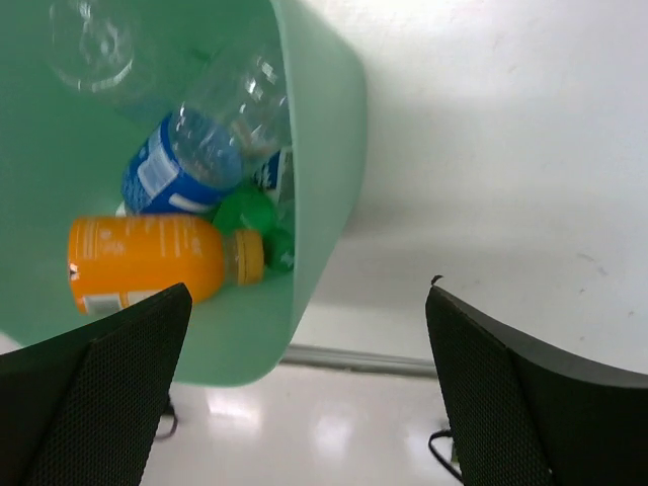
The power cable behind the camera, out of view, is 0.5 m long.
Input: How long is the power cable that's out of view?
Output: The power cable is 0.5 m long.
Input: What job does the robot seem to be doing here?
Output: It seems to be picking up or sorting plastic bottles.
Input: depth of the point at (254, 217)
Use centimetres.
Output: 32.0
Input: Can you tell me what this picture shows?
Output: Two dark gripper fingers reach into view near a pale green container holding several plastic bottles, set against a white surface.
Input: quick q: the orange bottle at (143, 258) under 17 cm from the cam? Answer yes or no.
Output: no
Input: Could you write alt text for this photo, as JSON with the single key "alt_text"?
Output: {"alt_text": "Wrist-camera view of a pale green container with plastic bottles inside, with two black gripper fingers in the foreground"}
